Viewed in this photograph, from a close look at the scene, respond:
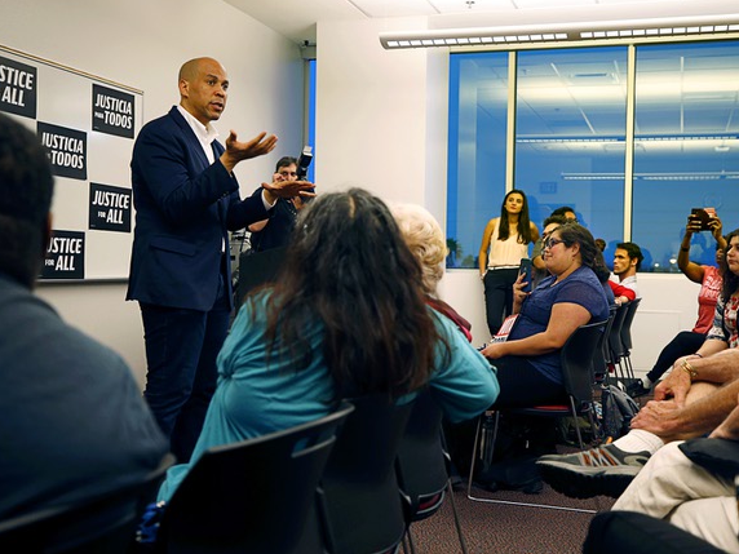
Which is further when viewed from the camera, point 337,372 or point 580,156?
point 580,156

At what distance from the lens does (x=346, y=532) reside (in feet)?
5.24

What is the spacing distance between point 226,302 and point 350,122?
15.8 ft

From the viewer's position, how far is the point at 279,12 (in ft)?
24.0

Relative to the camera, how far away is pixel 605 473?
2331mm

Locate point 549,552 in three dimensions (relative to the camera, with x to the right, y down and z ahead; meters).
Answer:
(0.65, 1.00, 2.88)

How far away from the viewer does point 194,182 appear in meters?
2.91

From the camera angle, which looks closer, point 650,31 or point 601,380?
point 601,380

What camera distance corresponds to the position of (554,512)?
340cm

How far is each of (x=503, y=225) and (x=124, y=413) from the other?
7.02 metres

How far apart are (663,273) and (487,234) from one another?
5.77ft

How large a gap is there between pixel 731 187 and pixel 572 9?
7.99ft

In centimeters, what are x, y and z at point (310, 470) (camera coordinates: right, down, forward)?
(-10, 32, 130)

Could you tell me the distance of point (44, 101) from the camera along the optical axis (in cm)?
481

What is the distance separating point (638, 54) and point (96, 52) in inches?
209

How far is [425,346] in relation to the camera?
5.30 ft

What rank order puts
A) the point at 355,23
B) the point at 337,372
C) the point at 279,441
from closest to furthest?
the point at 279,441 → the point at 337,372 → the point at 355,23

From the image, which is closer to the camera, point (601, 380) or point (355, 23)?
point (601, 380)

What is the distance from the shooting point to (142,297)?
2920 millimetres

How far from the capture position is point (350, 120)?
7728 mm

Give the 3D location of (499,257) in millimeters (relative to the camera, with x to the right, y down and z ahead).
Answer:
(1266, -189, 7742)

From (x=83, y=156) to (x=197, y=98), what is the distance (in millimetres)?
2194

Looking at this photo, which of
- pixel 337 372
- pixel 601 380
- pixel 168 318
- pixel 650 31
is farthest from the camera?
pixel 650 31
